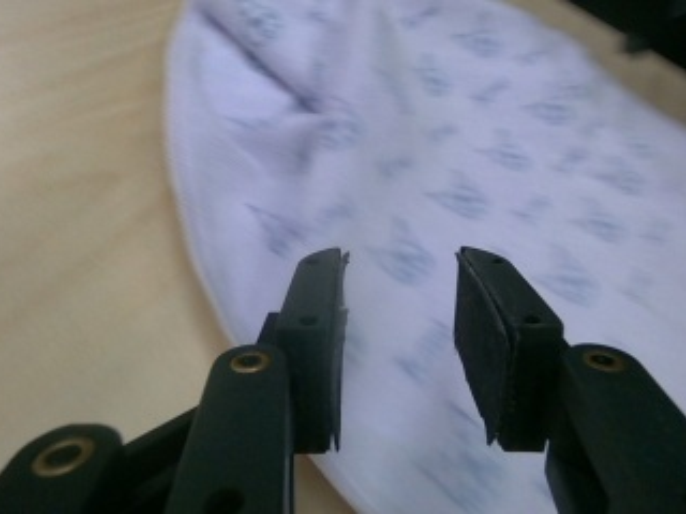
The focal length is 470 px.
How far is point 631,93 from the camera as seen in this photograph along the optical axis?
1.175 feet

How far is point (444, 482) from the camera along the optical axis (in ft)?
0.42

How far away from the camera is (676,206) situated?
0.28 metres

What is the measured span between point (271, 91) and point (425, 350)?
0.12 m

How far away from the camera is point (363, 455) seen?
123 millimetres

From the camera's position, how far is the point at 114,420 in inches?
5.07

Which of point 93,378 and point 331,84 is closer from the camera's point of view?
point 93,378

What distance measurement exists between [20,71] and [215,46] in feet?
0.26

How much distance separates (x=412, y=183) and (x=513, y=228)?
0.06 m

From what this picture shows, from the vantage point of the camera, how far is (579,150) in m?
0.28

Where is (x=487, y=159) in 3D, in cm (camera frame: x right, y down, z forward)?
(7.7, -5.2, 24.4)

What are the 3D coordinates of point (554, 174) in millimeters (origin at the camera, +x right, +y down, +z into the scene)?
(118, -46, 256)

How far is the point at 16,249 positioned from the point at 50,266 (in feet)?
0.04

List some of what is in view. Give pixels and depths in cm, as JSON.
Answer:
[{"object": "cloth", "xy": [502, 161], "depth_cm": 24.7}]

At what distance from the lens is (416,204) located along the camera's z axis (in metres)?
0.20

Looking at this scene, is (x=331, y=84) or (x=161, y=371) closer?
(x=161, y=371)

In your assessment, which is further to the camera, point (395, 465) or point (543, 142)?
point (543, 142)

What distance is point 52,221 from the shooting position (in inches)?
6.18
